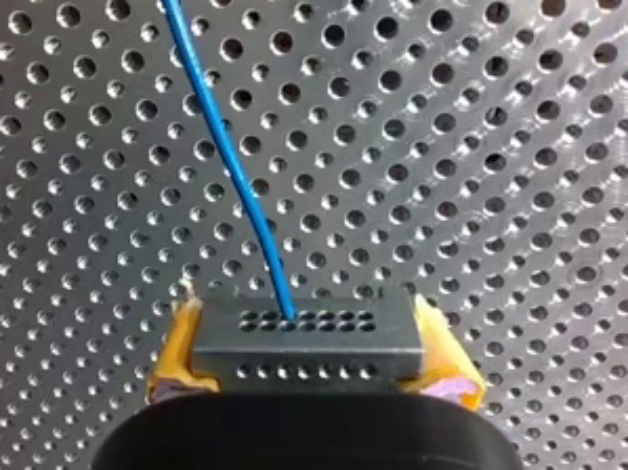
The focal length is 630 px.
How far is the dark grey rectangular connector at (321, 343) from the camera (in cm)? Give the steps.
Actual span ≈ 4.0 cm
Edge pixels: (193, 346), (418, 341)
Apparent span = √((418 − 193)² + (346 − 341)²) = 225 px
Depth = focal length × actual span ÷ apparent span = 630 × 4.0 ÷ 225 = 11.2 cm
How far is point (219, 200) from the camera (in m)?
0.281
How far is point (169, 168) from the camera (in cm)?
27.5
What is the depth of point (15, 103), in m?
0.264
